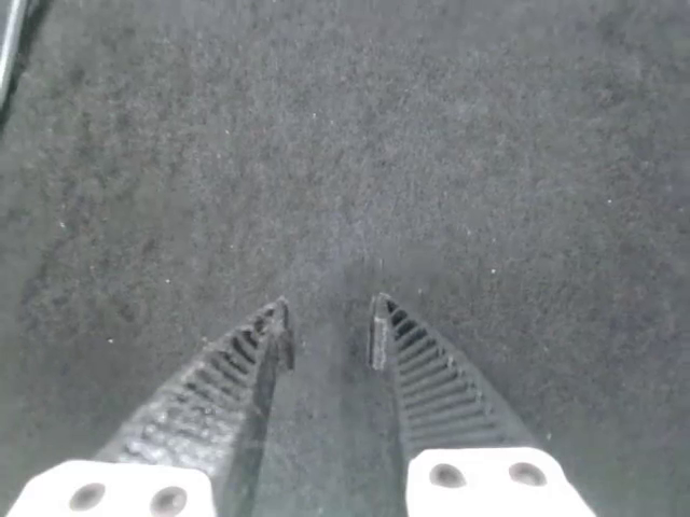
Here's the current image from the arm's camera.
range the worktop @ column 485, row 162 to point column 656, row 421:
8.2 centimetres
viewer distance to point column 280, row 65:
14.8 centimetres
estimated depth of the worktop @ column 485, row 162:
13.9 centimetres
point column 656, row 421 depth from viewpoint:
12.8 centimetres
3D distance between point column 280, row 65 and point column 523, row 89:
7.1 centimetres
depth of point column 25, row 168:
15.5 centimetres
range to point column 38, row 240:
15.3 centimetres
